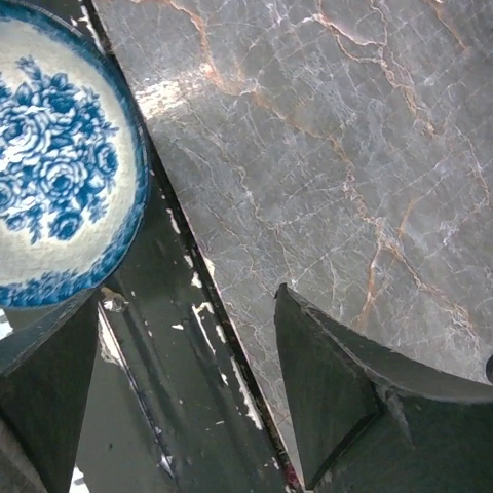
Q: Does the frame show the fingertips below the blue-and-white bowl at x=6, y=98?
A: Yes
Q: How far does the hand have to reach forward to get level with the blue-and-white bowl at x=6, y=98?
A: 9.4 cm
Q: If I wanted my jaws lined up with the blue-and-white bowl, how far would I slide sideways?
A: Left 8.0 cm
